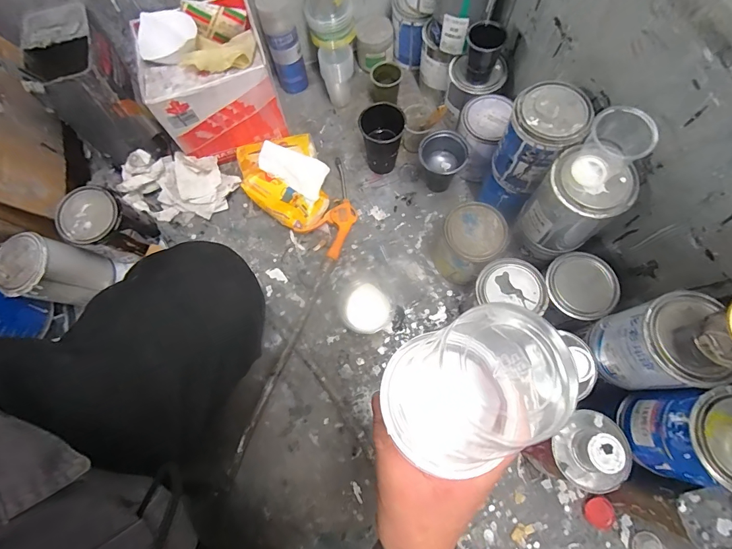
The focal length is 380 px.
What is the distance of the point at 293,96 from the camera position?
898 mm

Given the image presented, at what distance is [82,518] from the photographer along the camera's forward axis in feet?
0.80

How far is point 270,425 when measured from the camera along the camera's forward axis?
2.179 ft

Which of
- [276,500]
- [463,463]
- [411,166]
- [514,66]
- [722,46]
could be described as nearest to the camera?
[463,463]

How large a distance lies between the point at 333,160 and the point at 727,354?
0.70 metres

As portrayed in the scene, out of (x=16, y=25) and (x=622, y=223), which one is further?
(x=16, y=25)

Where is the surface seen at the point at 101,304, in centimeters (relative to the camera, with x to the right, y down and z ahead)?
(-26.5, 3.0, 37.9)

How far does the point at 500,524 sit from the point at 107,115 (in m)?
0.97

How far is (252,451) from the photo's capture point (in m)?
0.65

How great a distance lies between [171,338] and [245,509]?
422mm

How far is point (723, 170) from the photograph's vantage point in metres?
0.41

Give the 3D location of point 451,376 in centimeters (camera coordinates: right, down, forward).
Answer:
(5.0, 5.9, 22.0)

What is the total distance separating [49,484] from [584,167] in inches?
24.10

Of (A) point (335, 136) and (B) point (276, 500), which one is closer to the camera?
(B) point (276, 500)

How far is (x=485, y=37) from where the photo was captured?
637 millimetres

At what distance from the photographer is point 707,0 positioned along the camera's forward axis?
0.35 metres

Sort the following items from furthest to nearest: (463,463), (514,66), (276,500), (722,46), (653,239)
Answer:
(514,66)
(276,500)
(653,239)
(722,46)
(463,463)

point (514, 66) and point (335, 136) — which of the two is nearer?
point (514, 66)

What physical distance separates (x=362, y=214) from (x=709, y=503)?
0.67 m

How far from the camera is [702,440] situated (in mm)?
400

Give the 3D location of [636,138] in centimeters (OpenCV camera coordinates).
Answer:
(33.0, -16.6, 46.1)

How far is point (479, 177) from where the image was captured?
31.14 inches

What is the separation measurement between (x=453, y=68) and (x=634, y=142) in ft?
1.39
